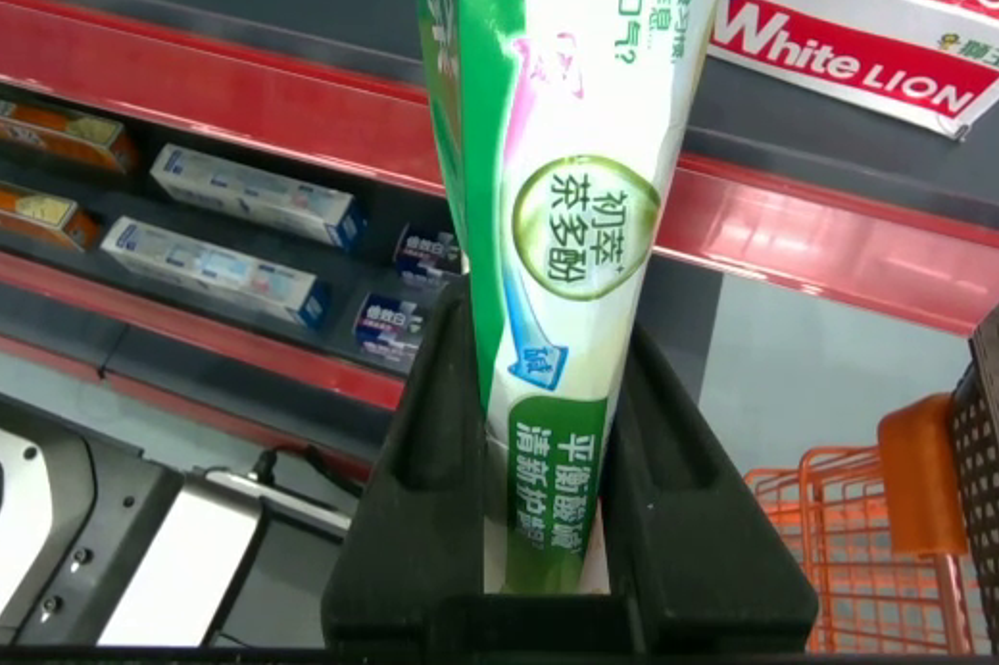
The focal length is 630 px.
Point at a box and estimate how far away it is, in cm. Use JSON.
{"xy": [212, 183], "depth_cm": 66.4}
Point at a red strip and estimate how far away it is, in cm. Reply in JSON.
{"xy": [281, 358], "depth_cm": 66.6}
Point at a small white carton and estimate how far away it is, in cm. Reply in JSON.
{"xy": [911, 43], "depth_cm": 19.8}
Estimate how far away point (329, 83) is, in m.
0.241
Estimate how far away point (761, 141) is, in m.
0.220
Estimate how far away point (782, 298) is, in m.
1.135
